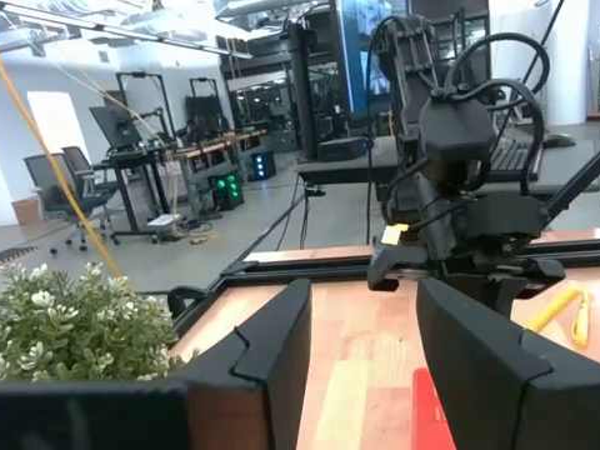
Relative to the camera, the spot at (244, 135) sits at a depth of 5484 millimetres.
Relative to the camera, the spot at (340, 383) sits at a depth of 469 millimetres.
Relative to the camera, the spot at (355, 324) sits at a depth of 583 millimetres.
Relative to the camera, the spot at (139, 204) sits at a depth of 4955 millimetres.
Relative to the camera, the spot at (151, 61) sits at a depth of 5456 millimetres.
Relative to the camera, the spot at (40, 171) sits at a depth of 4589 millimetres.
